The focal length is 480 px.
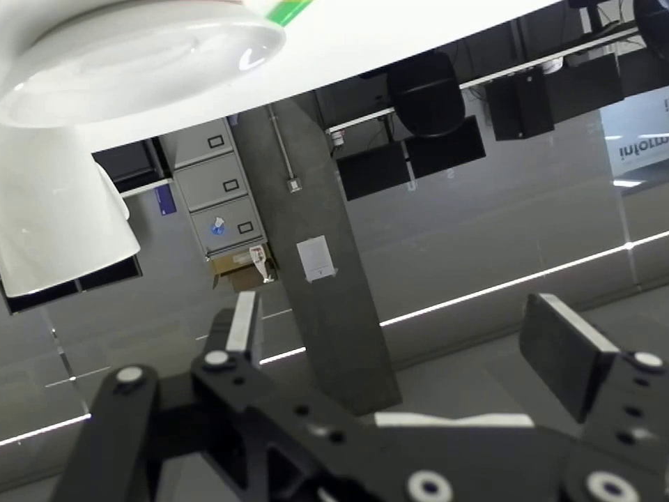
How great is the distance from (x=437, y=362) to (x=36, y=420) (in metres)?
3.538

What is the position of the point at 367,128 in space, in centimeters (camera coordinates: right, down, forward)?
(24.8, -94.3, 370.6)

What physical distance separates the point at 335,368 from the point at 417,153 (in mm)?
1732

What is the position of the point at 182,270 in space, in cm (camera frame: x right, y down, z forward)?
(-126.3, 15.9, 385.8)

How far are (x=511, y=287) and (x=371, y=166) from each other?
1.692 metres

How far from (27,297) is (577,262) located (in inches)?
176.82

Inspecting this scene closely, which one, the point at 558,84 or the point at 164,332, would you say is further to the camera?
the point at 164,332

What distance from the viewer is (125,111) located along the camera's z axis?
285 mm

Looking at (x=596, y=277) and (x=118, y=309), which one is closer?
(x=118, y=309)

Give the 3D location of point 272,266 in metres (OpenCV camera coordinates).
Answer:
(-0.453, 0.113, 3.406)

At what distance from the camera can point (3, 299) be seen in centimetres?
373.7

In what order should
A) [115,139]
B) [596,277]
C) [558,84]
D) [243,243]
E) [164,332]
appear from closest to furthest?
[115,139] < [243,243] < [558,84] < [164,332] < [596,277]

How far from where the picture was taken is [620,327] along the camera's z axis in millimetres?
3801

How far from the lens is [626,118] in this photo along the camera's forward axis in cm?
404.3

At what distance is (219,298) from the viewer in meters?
3.941

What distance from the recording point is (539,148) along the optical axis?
4.002m

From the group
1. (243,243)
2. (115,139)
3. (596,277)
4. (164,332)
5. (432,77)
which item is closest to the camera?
(115,139)

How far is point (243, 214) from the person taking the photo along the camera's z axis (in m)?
3.218

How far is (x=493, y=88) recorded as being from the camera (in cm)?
348.5

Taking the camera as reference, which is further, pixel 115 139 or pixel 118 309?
pixel 118 309

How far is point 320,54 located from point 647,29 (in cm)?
320.4

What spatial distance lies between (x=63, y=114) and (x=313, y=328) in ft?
11.066

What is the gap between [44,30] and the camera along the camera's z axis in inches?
7.10
